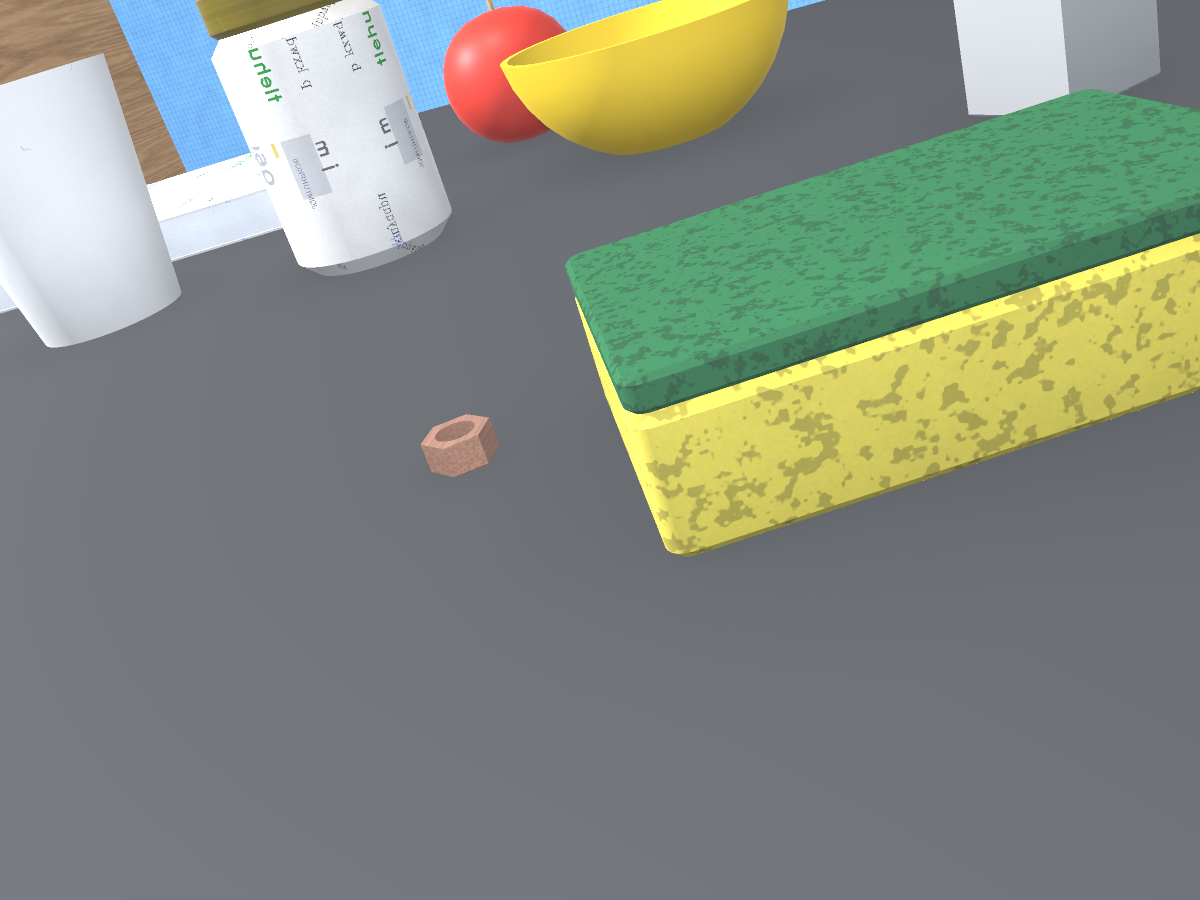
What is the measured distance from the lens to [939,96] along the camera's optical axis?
38.0 cm

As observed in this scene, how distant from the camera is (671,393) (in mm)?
154

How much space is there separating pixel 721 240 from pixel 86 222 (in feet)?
0.984

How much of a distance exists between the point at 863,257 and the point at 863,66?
33.1cm

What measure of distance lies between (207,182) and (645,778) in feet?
1.786

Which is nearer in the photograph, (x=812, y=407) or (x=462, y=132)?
(x=812, y=407)

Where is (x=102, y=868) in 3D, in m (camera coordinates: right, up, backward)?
(-0.065, -0.055, -0.142)

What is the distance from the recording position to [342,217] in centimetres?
38.0

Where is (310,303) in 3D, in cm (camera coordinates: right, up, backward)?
(-9.9, 5.0, -37.5)

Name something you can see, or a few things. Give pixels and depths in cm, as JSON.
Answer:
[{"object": "sponge", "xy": [902, 315], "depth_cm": 15.4}, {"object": "nut", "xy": [460, 445], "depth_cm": 21.5}]

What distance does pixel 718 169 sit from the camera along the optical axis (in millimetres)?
378

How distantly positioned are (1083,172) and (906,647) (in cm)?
8.8

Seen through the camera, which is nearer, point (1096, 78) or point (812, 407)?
point (812, 407)

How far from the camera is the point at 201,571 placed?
213 mm

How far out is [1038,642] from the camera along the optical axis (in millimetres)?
130

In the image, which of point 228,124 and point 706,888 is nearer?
point 706,888

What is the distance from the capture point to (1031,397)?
6.39 inches

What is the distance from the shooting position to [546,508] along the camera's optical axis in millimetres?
195
